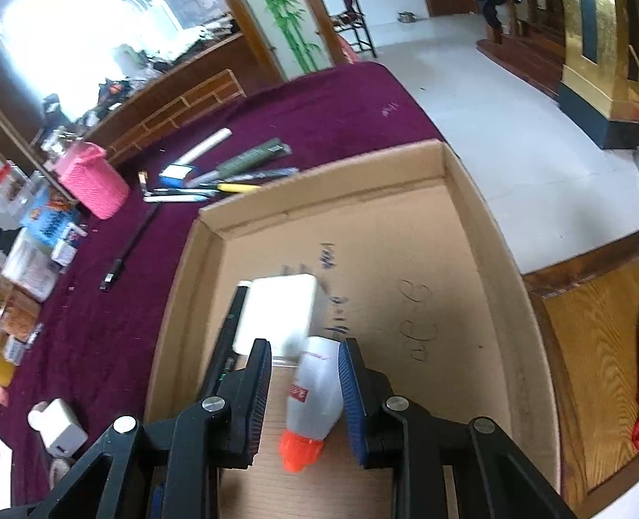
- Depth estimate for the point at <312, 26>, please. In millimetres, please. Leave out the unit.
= 892
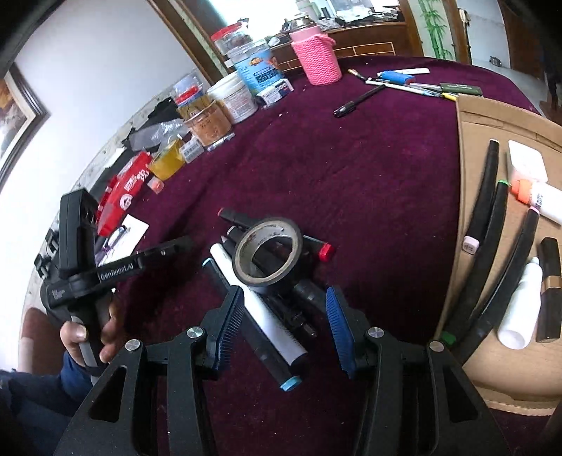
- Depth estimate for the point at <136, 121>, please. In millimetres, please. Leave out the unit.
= 1142
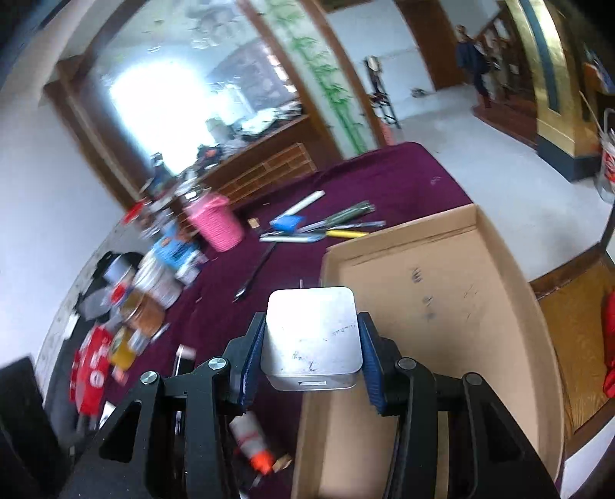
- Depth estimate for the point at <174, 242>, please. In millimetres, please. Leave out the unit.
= 508
